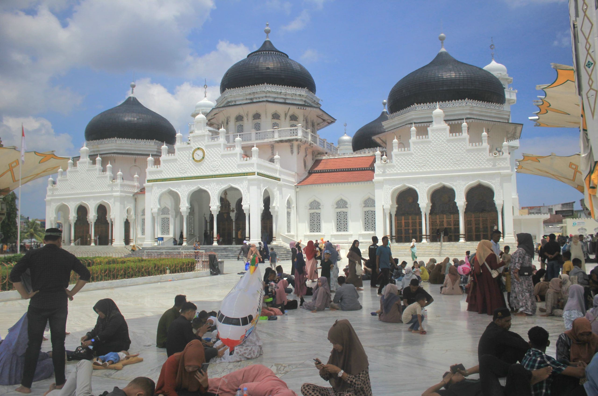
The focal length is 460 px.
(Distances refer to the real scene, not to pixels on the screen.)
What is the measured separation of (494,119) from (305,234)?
41.3ft

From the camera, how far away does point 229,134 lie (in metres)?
29.7

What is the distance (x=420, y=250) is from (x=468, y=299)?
44.4ft

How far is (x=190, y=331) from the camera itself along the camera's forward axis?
5.09 metres

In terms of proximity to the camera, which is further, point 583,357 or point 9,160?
point 9,160

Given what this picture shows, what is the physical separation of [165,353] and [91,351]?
90 cm

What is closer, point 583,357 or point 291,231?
point 583,357

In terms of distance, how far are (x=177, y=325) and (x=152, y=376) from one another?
63 cm

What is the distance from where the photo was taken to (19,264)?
4582 millimetres

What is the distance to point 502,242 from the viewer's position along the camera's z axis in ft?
68.7

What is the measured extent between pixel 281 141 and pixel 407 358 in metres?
23.3

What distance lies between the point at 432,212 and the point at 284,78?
43.0ft

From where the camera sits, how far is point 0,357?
193 inches

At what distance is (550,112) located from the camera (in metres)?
11.4

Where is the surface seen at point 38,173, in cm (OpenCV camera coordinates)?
(-1084, -103, 1895)

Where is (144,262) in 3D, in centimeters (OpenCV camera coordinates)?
(-503, 212, 1488)

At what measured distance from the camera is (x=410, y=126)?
25.9m

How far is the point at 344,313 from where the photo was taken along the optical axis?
27.8 ft

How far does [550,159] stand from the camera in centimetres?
1603

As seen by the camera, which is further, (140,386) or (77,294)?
(77,294)

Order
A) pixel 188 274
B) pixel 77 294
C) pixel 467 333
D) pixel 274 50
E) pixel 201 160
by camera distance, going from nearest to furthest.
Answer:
1. pixel 467 333
2. pixel 77 294
3. pixel 188 274
4. pixel 201 160
5. pixel 274 50

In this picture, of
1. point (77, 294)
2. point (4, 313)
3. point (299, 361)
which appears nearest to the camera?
point (299, 361)

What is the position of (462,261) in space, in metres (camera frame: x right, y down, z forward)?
(4.52, 1.77, 12.62)
